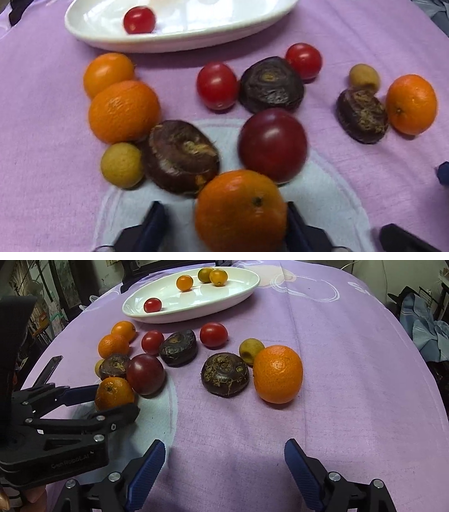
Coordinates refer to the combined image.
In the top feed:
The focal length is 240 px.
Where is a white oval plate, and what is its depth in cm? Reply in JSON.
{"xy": [265, 5], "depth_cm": 22.7}
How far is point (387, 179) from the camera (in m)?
0.132
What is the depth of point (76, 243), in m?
0.111
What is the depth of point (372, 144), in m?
0.145
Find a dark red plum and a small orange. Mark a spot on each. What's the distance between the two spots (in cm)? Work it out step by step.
Dark red plum: at (273, 145), depth ~ 11.0 cm
Small orange: at (240, 214), depth ~ 9.3 cm
Offset in the image plane ~ 3.3 cm
Depth offset = 11.0 - 9.3 = 1.7 cm
Distance = sqrt(offset in the image plane**2 + depth offset**2) = sqrt(3.3**2 + 1.7**2) = 3.7 cm
